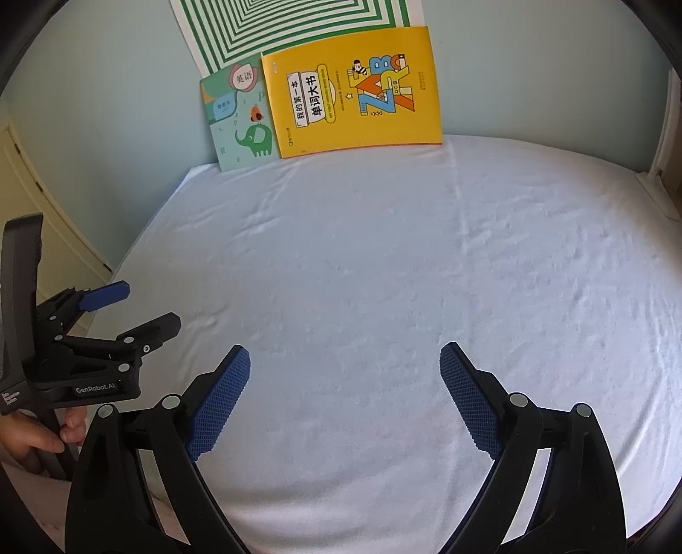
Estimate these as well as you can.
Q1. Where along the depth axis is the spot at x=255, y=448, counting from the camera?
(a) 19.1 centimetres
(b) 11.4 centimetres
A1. (a)

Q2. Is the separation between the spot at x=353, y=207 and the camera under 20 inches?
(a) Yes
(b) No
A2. (a)

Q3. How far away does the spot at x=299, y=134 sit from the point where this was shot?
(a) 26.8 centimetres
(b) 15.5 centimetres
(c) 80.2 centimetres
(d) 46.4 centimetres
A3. (d)

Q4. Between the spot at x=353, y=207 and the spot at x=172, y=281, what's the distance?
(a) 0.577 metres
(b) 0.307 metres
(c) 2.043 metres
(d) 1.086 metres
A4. (b)

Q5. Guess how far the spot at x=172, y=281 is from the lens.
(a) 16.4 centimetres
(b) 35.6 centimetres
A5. (b)

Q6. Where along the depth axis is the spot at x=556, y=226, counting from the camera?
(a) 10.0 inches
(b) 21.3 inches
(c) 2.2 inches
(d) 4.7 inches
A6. (a)

